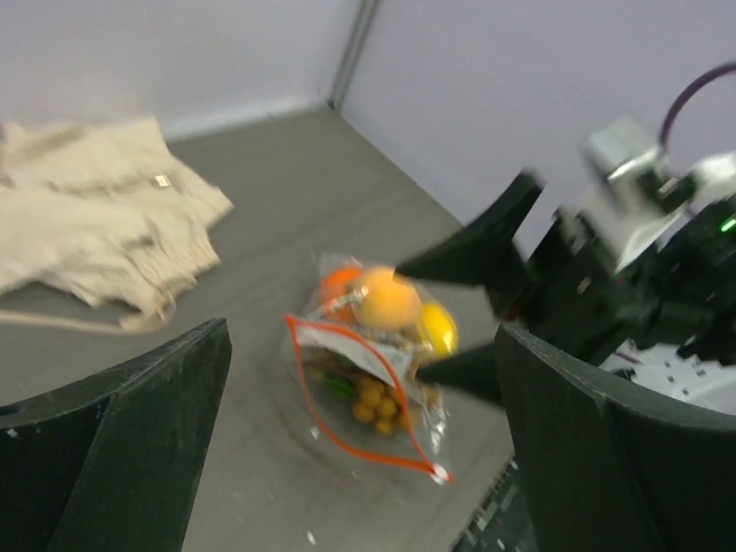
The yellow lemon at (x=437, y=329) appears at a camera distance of 58 cm.
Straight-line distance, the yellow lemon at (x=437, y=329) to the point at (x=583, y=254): 33 cm.
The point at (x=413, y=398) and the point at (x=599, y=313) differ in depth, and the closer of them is the point at (x=599, y=313).
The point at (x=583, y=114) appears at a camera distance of 72 cm.
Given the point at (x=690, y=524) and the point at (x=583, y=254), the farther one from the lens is the point at (x=583, y=254).
